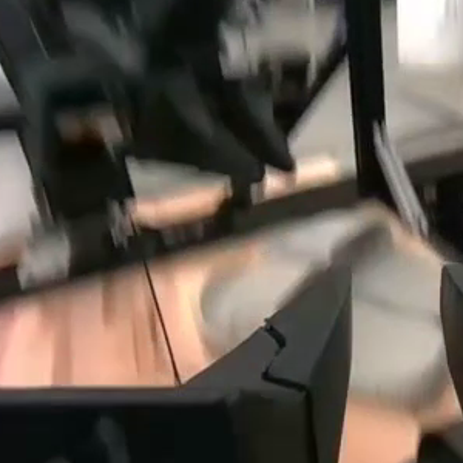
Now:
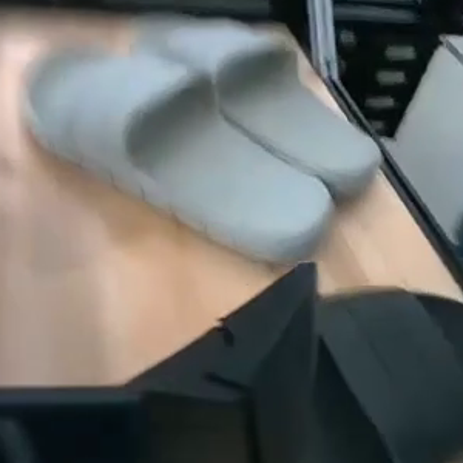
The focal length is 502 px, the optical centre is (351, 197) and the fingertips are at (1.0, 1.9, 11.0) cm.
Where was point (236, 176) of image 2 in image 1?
[363, 335]
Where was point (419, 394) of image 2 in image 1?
out of view
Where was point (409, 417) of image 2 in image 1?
out of view
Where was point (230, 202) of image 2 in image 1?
[360, 358]
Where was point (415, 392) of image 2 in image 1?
out of view
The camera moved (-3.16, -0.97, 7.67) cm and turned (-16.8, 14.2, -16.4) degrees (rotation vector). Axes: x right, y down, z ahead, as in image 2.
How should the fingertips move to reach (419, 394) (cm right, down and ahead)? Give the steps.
Match in image 1: out of view, so can't triangulate
Estimated depth ≈ 25.1 cm
Right of the camera = (x - centre x) × depth / focal length = (419 - 351) × 25.1 / 502 = 3.4 cm
Down from the camera = (y - centre y) × depth / focal length = (394 - 197) × 25.1 / 502 = 9.9 cm
From the fingertips = (right, down, depth) - fingertips = (3.4, 9.9, 25.1) - (1.0, 1.9, 11.0) = (2.4, 8.0, 14.1) cm
Between the fingers? no
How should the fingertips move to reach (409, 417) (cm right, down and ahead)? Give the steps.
Match in image 1: out of view, so can't triangulate
Estimated depth ≈ 23.7 cm
Right of the camera = (x - centre x) × depth / focal length = (409 - 351) × 23.7 / 502 = 2.7 cm
Down from the camera = (y - centre y) × depth / focal length = (417 - 197) × 23.7 / 502 = 10.4 cm
From the fingertips = (right, down, depth) - fingertips = (2.7, 10.4, 23.7) - (1.0, 1.9, 11.0) = (1.7, 8.5, 12.7) cm
Between the fingers? no
